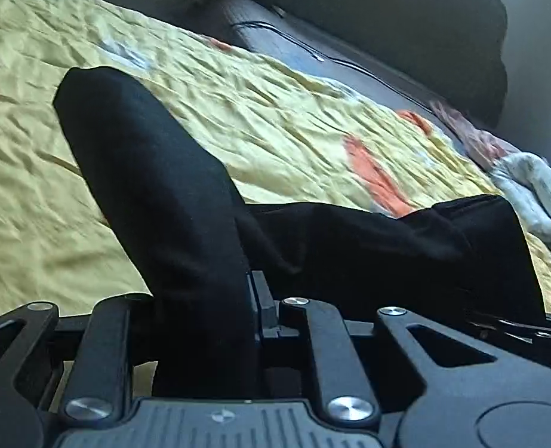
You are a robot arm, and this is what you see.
Find the distance between the surface at (107, 24) and the camera. Answer in a sentence. The surface at (107, 24) sits about 19.8in away.
At what distance from the camera does the surface at (343, 143) appear? Tell me briefly. Around 24.7in.
Can you tell me whether the surface at (389, 215) or the surface at (412, 354) is closer to the camera? Tell me briefly. Going with the surface at (412, 354).
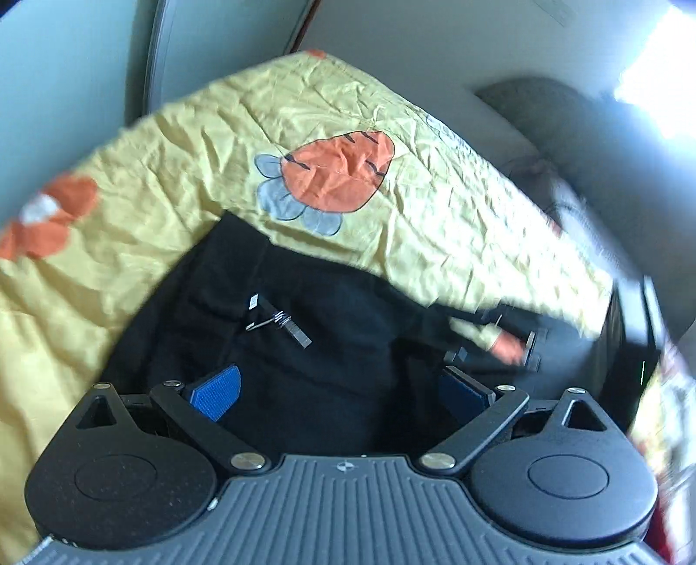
Find the distance between the surface at (149, 354) and the camera. Answer in a sentence. The surface at (149, 354) sits about 6.2in away.
At what distance from the camera does the surface at (449, 121) appear? Tell me briefly. Around 45.3in.
Can you tell me whether the surface at (499, 245) or the surface at (580, 179) is closer to the camera? Tell me briefly. Going with the surface at (499, 245).
